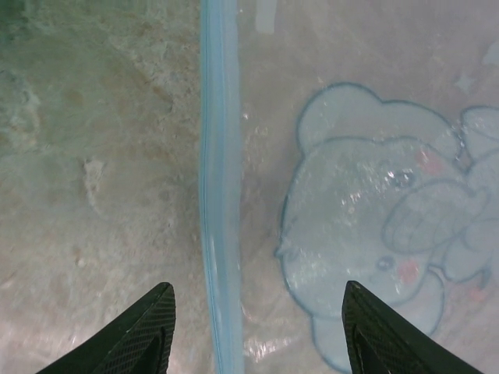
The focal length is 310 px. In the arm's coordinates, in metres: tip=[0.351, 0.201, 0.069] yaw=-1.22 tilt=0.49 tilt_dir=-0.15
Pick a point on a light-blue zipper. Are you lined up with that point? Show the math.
Light-blue zipper: pixel (214, 195)
Where the gripper would land: (227, 252)
Offset right in the picture ≈ -0.006 m
Offset up in the picture ≈ 0.030 m
Picture right, in the arm's axes = (cos(yaw), sin(yaw)) = (cos(-1.22), sin(-1.22)) = (0.344, -0.939)
Picture up, in the arm's axes = (-sin(yaw), cos(yaw)) = (0.939, 0.344)
Move = offset right * picture right + offset up * picture up = -0.006 * (0.344, -0.939) + 0.030 * (0.939, 0.344) = (0.026, 0.016) m
Goal = tip + move = (0.351, 0.201) + (0.026, 0.016) = (0.377, 0.217) m
Length of the move = sqrt(0.026^2 + 0.016^2) = 0.031 m
Lined up (within 0.02 m)? 0.031 >= 0.02, so no
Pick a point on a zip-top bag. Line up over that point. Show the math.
Zip-top bag: pixel (374, 234)
Where the gripper would land: (227, 252)
Offset right in the picture ≈ 0.087 m
Offset up in the picture ≈ 0.005 m
Picture right, in the arm's axes = (cos(yaw), sin(yaw)) = (cos(-1.22), sin(-1.22)) = (0.344, -0.939)
Picture up, in the arm's axes = (-sin(yaw), cos(yaw)) = (0.939, 0.344)
Move = offset right * picture right + offset up * picture up = 0.087 * (0.344, -0.939) + 0.005 * (0.939, 0.344) = (0.035, -0.080) m
Goal = tip + move = (0.351, 0.201) + (0.035, -0.080) = (0.386, 0.121) m
Length of the move = sqrt(0.035^2 + (-0.080)^2) = 0.087 m
Lined up already (within 0.02 m)? 0.087 >= 0.02, so no
